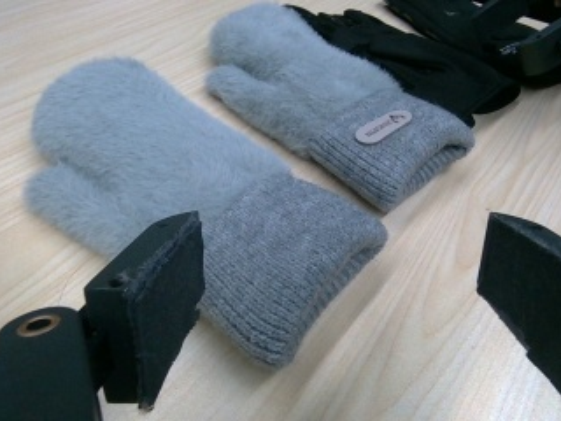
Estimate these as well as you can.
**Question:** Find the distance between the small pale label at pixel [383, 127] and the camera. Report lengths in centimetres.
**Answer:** 20.7 cm.

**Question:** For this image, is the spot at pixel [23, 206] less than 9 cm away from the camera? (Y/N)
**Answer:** N.

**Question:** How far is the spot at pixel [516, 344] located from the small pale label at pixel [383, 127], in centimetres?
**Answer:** 12.5 cm.

